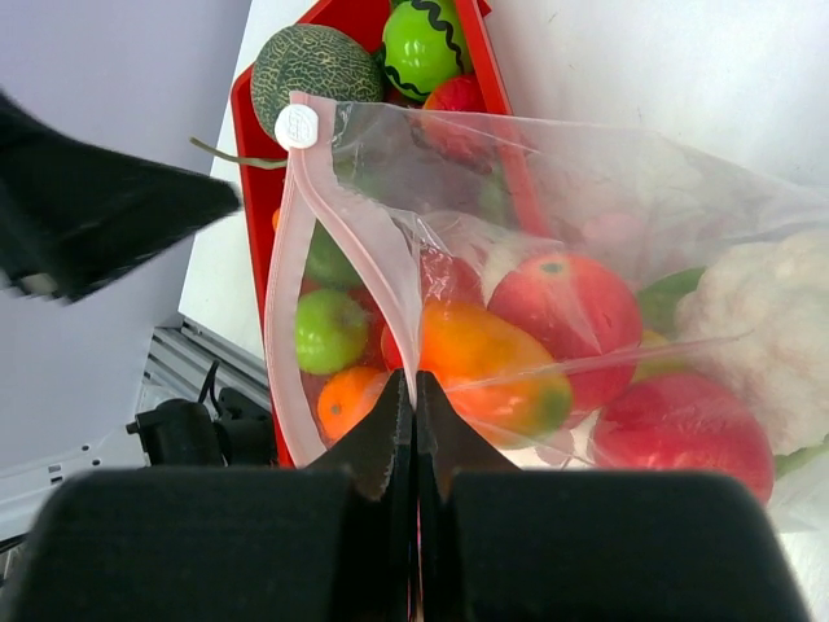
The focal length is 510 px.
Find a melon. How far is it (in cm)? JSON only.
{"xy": [315, 58], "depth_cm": 41.9}
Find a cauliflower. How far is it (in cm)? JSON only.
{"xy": [764, 294], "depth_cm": 30.6}
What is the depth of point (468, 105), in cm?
39.0
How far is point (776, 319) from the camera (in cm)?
29.8
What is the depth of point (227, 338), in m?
0.658
